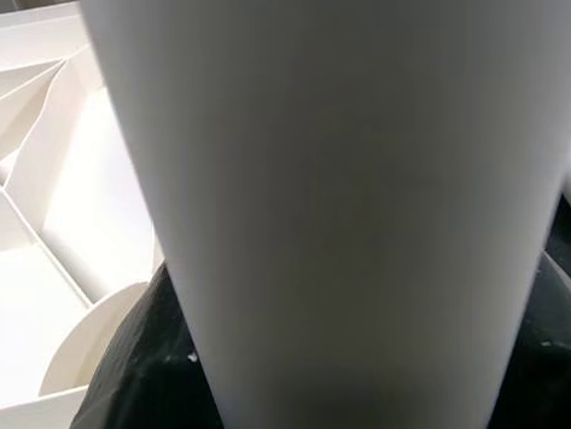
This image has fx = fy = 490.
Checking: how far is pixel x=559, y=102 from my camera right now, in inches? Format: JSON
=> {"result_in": 2.0}
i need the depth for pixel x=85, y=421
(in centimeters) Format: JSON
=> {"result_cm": 6.0}
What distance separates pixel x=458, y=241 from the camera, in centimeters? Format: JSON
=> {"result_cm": 5.5}
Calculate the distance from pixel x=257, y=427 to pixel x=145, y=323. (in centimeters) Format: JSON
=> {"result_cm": 1.9}
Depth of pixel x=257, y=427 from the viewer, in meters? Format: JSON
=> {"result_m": 0.062}
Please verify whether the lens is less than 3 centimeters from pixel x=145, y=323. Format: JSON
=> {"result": false}
